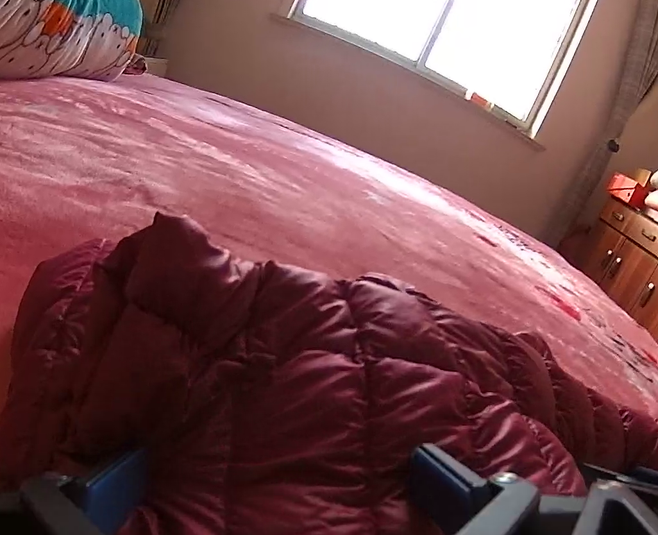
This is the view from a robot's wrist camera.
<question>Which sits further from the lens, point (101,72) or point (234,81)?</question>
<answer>Point (234,81).</answer>
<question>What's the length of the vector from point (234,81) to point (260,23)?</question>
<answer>Roughly 32.2 cm.</answer>
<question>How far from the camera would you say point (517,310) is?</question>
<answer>Roughly 53.3 cm.</answer>
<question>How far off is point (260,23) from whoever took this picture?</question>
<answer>Roughly 214.0 cm.</answer>
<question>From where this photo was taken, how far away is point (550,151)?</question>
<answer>Roughly 234.9 cm.</answer>
